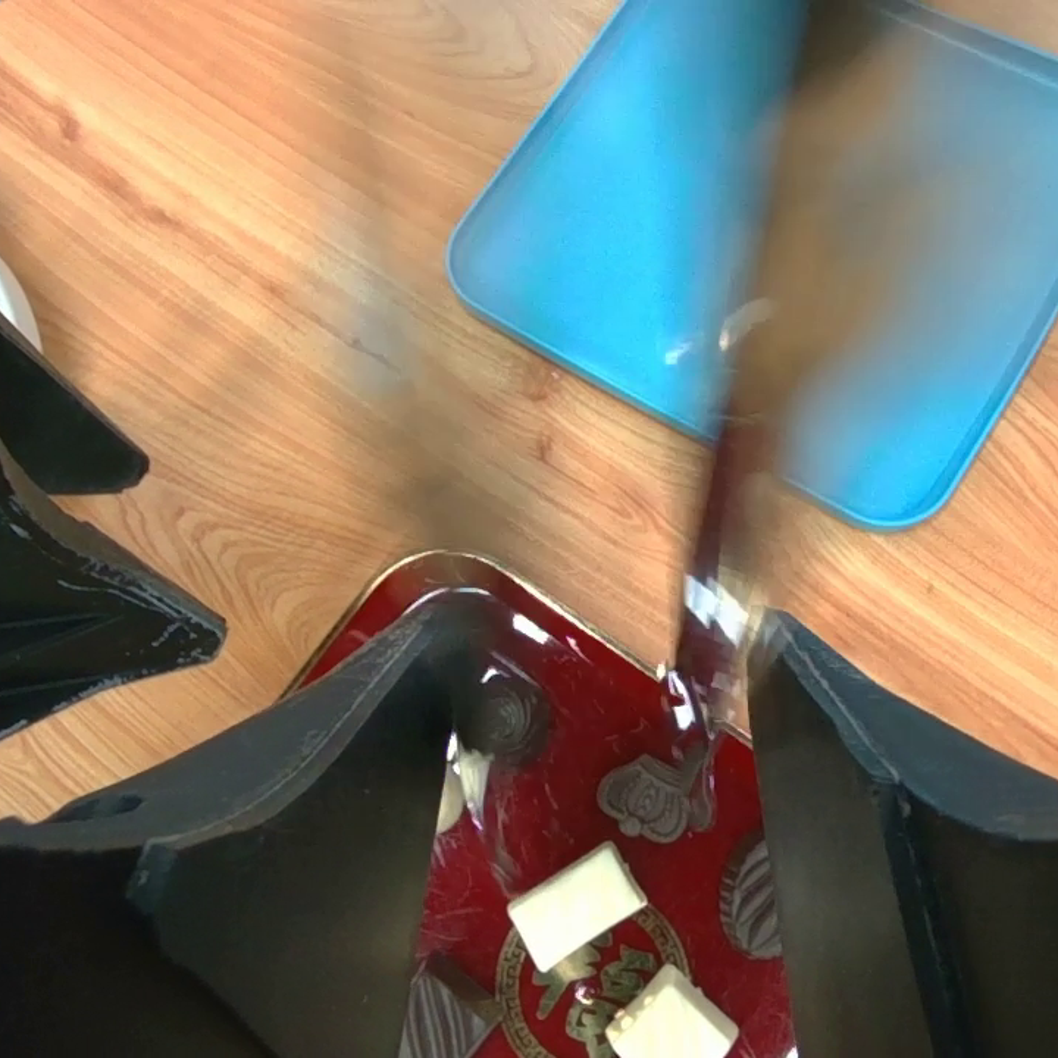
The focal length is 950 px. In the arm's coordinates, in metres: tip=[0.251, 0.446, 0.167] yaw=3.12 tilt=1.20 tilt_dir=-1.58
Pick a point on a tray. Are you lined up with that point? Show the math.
Tray: at (595, 244)
Going straight down, the gripper lands at: (621, 729)
Error right in the picture: about -0.007 m
Error up in the picture: about 0.165 m
Picture right, in the arm's axes = (cos(yaw), sin(yaw)) = (cos(3.12), sin(3.12)) = (-1.000, 0.022)
Picture up, in the arm's axes = (-sin(yaw), cos(yaw)) = (-0.022, -1.000)
Move = error right * picture right + error up * picture up = -0.007 * (-1.000, 0.022) + 0.165 * (-0.022, -1.000) = (0.003, -0.165) m
Goal = tip + move = (0.251, 0.446) + (0.003, -0.165) = (0.254, 0.281) m
Length of the move = sqrt(0.003^2 + (-0.165)^2) = 0.165 m
Lined up (within 0.02 m)? 0.165 >= 0.02, so no
